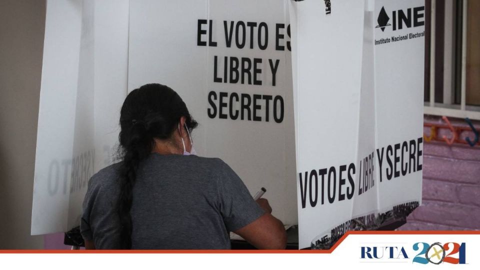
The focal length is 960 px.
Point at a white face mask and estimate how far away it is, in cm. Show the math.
Position in the image: (191, 143)
Edge pixels: (179, 123), (190, 154)
Span in pixels = √((190 - 179)² + (154 - 123)²) = 33 px
True span ≈ 9.5 cm
Depth = focal length × true span / span in pixels = 960 × 9.5 / 33 = 276.4 cm
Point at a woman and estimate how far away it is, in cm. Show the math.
Position in the image: (170, 187)
Edge pixels: (119, 149), (280, 248)
Span in pixels = √((280 - 119)² + (248 - 149)²) = 189 px
True span ≈ 50.0 cm
Depth = focal length × true span / span in pixels = 960 × 50.0 / 189 = 254.0 cm
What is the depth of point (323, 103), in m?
2.696
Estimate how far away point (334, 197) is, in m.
2.762
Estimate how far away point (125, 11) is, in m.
3.476
